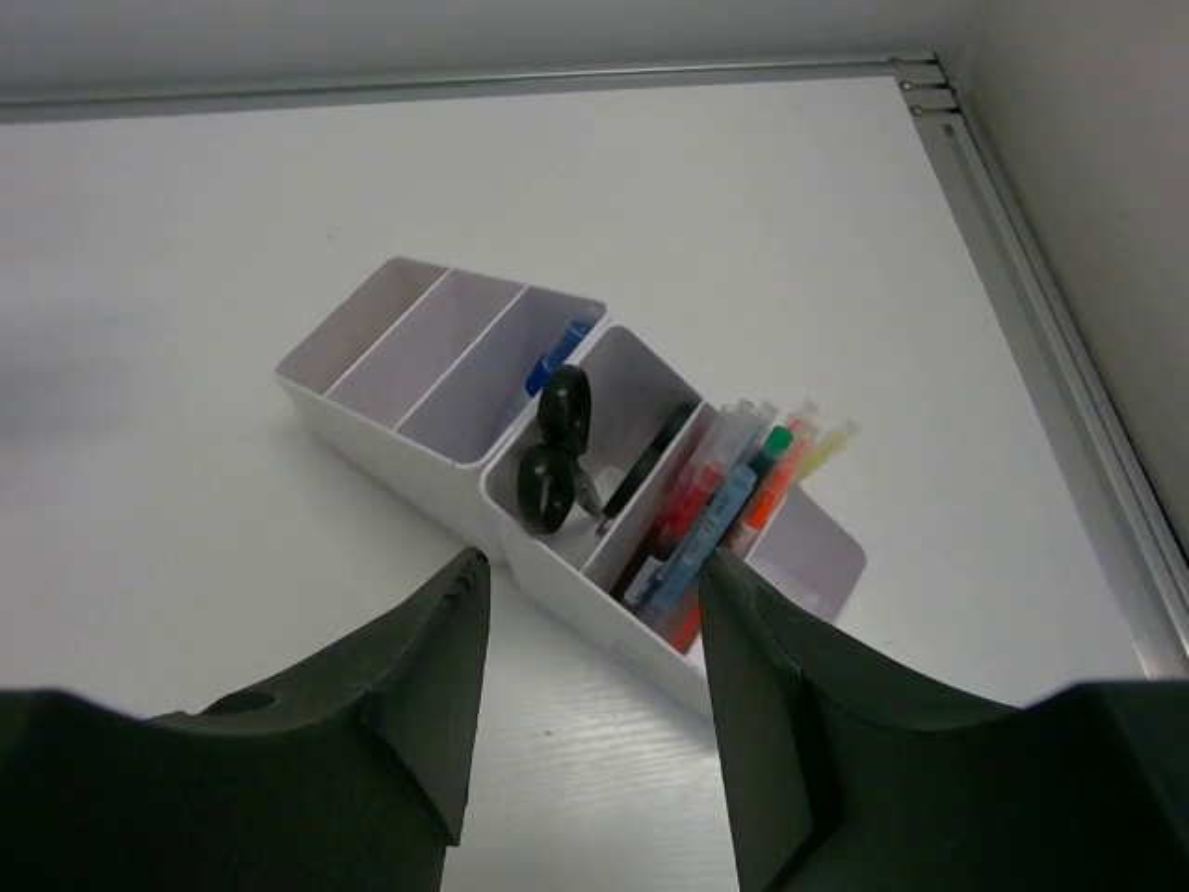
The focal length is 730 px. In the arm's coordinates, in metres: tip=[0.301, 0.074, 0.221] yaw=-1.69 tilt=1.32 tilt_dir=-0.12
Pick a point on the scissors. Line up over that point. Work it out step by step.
Scissors: at (550, 482)
Spot straight below the gripper: (594, 719)
Offset right in the image ~ -0.016 m
Offset up in the image ~ 0.065 m
Image right, in the arm's axes = (cos(yaw), sin(yaw)) = (cos(-1.69), sin(-1.69)) = (-0.119, -0.993)
Image up, in the arm's axes = (-sin(yaw), cos(yaw)) = (0.993, -0.119)
Move = offset right * image right + offset up * image up = -0.016 * (-0.119, -0.993) + 0.065 * (0.993, -0.119) = (0.066, 0.008) m
Goal = tip + move = (0.301, 0.074) + (0.066, 0.008) = (0.367, 0.082) m
Length of the move = sqrt(0.066**2 + 0.008**2) = 0.066 m
Lined up already (within 0.02 m)? 0.066 >= 0.02, so no
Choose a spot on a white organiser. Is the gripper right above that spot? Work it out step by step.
White organiser: at (411, 370)
Spot straight below the gripper: (594, 719)
Offset right in the image ~ -0.093 m
Offset up in the image ~ 0.160 m
Image right, in the arm's axes = (cos(yaw), sin(yaw)) = (cos(-1.69), sin(-1.69)) = (-0.119, -0.993)
Image up, in the arm's axes = (-sin(yaw), cos(yaw)) = (0.993, -0.119)
Move = offset right * image right + offset up * image up = -0.093 * (-0.119, -0.993) + 0.160 * (0.993, -0.119) = (0.170, 0.073) m
Goal = tip + move = (0.301, 0.074) + (0.170, 0.073) = (0.471, 0.147) m
Length of the move = sqrt(0.170**2 + 0.073**2) = 0.185 m
Lined up (within 0.02 m)? 0.185 >= 0.02, so no
